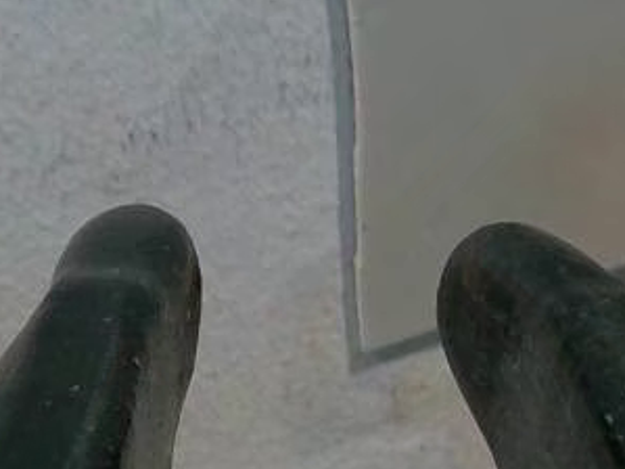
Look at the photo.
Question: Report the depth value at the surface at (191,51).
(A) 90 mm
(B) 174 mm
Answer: (B) 174 mm

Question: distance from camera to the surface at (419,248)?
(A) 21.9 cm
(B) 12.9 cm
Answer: (A) 21.9 cm

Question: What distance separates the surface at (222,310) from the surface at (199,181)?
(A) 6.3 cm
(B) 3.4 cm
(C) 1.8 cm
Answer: (B) 3.4 cm

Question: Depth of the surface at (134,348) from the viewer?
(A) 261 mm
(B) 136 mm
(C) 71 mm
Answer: (C) 71 mm

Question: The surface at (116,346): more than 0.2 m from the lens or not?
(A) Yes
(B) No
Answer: (B) No

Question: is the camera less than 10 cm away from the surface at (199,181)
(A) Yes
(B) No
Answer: (B) No

